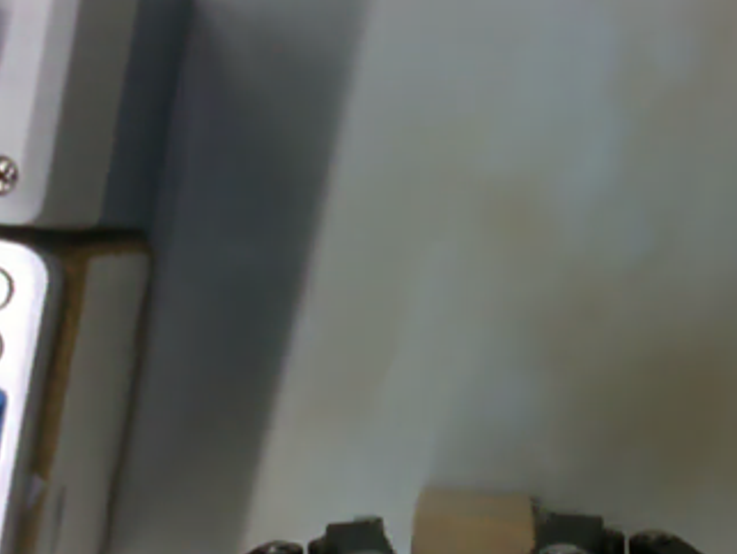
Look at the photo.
Does the point at (292,249) or the point at (92,251) sit farther from the camera? Answer: point at (292,249)
what depth is the point at (262,481) at
Use centimetres. Number only. Answer: 28.4
The point at (389,113) is how far from the camera, in centimetres? Number only. Answer: 27.8
Is the point at (476,159) in excess of 60 centimeters from the lens? Write 1 for yes and 0 for no. Answer: 0
Along the viewing direction, how far away is the point at (694,265), in centimetres? Number only. Answer: 27.1
does the point at (513,198) exceed 50 centimeters in distance from the camera
Write 1 for yes and 0 for no. Answer: 0
Determine the distance from the point at (389,113) to the point at (262,481). Use centimetres. Number only. Answer: 10.4
